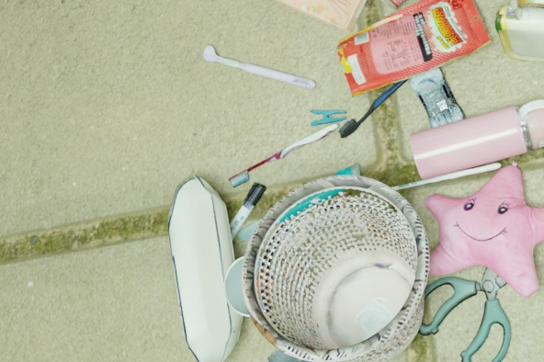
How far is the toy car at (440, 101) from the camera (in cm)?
117.4
